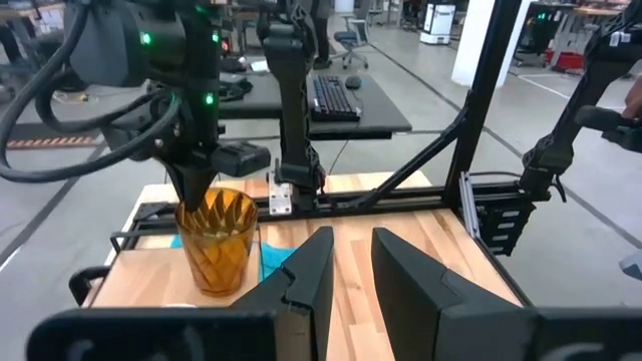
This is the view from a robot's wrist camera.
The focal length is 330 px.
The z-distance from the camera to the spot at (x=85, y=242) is 176 centimeters.
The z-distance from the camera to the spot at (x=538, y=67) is 505 centimeters.
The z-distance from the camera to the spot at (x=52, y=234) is 179 centimeters.
